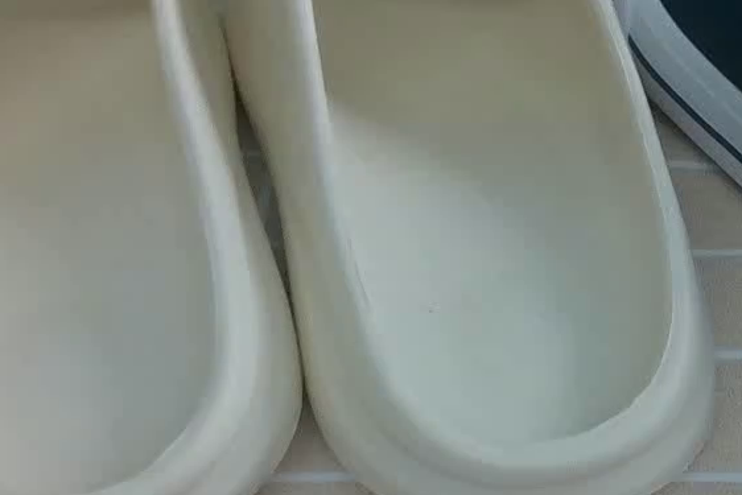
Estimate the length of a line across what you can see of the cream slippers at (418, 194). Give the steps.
True size: about 12.3 cm
Endpoints: (282, 226), (657, 140)
Size in pixels = sqrt((657 - 282)^2 + (226 - 140)^2) = 385 px
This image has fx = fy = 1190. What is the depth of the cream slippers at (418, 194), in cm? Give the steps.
Depth = focal length * true size / size in pixels = 1190 * 12.3 / 385 = 38.0 cm
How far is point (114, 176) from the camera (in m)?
0.39
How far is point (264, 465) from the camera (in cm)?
33.0
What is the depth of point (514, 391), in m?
0.35
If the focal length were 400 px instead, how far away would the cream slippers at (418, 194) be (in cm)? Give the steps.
Depth = focal length * true size / size in pixels = 400 * 12.3 / 385 = 12.8 cm
